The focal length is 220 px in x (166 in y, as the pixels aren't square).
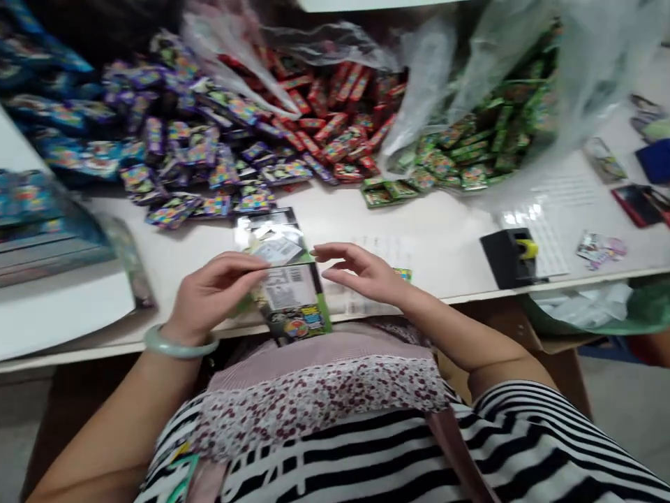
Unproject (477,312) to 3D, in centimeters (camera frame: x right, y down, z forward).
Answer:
(46.6, 26.3, 68.9)

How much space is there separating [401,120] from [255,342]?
53.5cm

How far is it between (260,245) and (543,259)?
0.59 metres

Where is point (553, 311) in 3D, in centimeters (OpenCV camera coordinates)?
(55.9, 20.3, 52.1)

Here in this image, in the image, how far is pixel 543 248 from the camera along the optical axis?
1.498ft

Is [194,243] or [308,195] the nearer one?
[194,243]

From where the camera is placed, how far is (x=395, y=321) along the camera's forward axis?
42.7 cm

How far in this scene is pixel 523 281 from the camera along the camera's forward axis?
1.278 feet

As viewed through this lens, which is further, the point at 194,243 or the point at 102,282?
the point at 194,243

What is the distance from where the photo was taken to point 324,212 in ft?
1.43

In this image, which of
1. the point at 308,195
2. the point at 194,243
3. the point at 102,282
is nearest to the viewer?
the point at 102,282

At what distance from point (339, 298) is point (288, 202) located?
254 mm

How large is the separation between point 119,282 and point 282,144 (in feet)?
1.27

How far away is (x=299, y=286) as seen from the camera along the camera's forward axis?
284 millimetres

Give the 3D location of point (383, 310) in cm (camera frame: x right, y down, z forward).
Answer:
(8.3, 13.3, 37.2)

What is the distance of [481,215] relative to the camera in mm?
479

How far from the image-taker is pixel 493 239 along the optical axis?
436 mm

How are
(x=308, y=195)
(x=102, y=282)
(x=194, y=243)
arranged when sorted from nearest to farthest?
(x=102, y=282) → (x=194, y=243) → (x=308, y=195)

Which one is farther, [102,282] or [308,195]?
[308,195]

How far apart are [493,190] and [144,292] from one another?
0.67m

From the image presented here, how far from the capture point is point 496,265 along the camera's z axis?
42.8 centimetres

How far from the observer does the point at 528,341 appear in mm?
522

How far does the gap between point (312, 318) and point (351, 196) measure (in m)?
0.31
